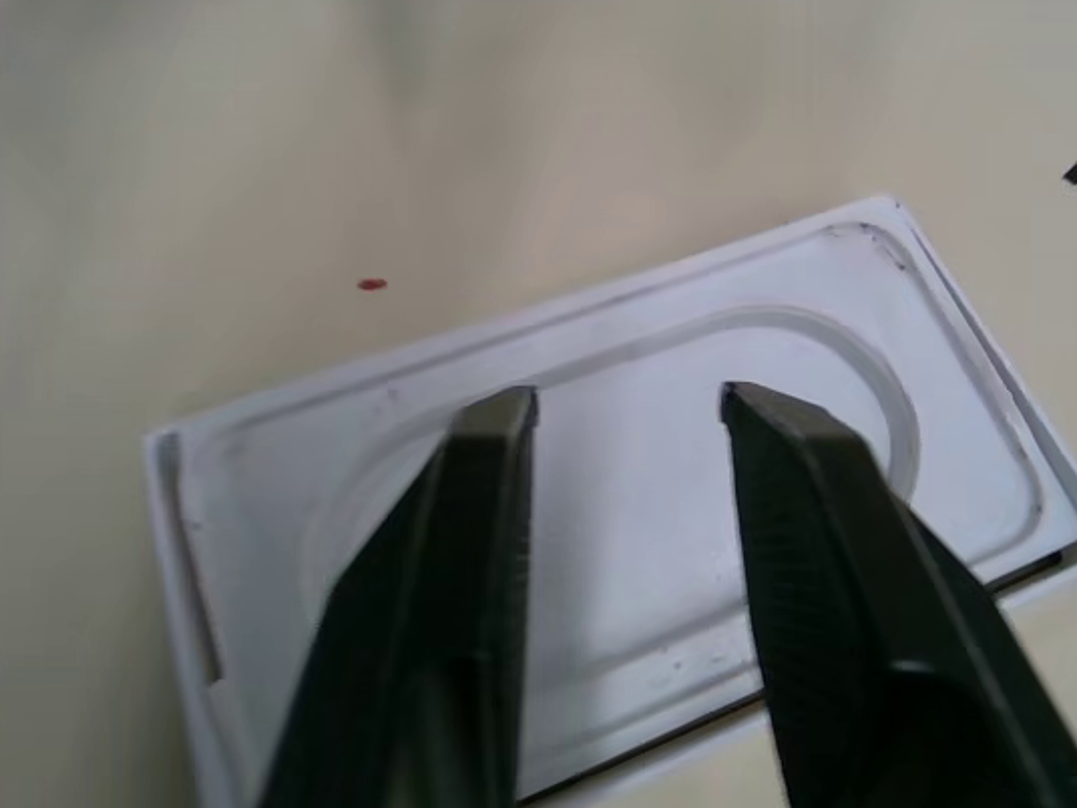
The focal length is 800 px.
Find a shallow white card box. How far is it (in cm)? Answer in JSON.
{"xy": [832, 308], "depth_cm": 16.5}
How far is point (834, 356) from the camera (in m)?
0.160
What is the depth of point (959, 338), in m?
0.165
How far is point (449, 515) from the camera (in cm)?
6.8
